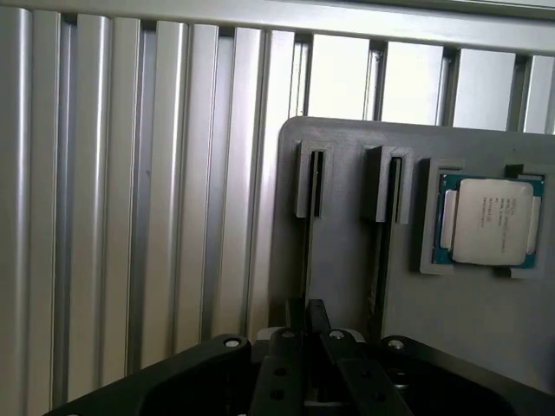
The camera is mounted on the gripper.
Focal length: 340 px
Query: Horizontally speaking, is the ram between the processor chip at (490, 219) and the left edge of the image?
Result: Yes.
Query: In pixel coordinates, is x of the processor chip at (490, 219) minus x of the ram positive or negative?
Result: Positive.
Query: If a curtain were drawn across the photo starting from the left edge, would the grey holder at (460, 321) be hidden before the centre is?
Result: No.
